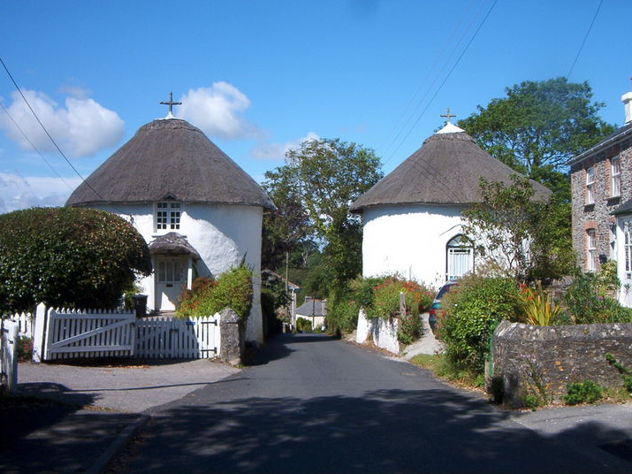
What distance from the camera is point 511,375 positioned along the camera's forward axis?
9.81 metres

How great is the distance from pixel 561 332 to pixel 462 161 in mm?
20251

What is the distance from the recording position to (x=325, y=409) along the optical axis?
398 inches

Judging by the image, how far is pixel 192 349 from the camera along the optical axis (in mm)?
16609

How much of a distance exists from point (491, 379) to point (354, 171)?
2867 centimetres

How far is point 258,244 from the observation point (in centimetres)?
2882

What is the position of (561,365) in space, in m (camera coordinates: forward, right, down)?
(9.67, 3.72, 1.95)

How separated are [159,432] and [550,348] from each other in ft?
19.1

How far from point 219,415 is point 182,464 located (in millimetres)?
2728

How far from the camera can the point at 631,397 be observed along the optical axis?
932cm

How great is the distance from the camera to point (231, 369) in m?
15.8

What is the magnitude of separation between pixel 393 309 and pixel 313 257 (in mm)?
35224

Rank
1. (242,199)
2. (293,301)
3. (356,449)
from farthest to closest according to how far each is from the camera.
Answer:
1. (293,301)
2. (242,199)
3. (356,449)

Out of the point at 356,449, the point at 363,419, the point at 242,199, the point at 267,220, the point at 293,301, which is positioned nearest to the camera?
the point at 356,449

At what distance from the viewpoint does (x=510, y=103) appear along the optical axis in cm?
4688

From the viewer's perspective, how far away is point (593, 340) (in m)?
9.67

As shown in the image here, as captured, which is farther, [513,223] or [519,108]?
[519,108]

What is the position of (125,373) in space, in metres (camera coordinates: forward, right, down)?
(13.88, -4.17, 2.98)

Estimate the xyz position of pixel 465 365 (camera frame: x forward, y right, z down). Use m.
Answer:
(12.86, 3.01, 2.59)

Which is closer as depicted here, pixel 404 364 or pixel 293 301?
pixel 404 364

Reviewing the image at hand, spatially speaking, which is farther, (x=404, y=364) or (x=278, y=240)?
(x=278, y=240)

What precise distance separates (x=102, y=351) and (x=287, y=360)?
5.94 metres

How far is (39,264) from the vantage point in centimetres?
1437
